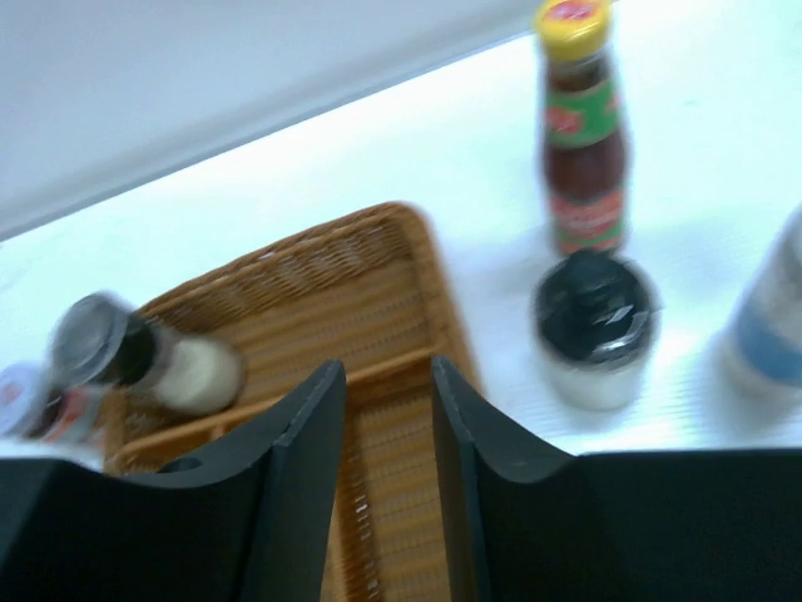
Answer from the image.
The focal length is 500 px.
Can you confirm the jaws are lined up with the shaker at (594,306) to within 0.05 meters? no
Can you confirm the jaws are lined up with the yellow cap at (572,28) to within 0.04 meters? no
how far till the fingertips are even with the jar at (104,344)
Measure in meters. 0.099
How should I move, left or right, to get my gripper in line with the jar at (104,344)? left
Robot, how far forward along the tool axis is the wicker tray at (352,291) from your fingertips in meters? 0.193
lateral offset of the wicker tray at (352,291) from the gripper fingers in meters? left: 0.036
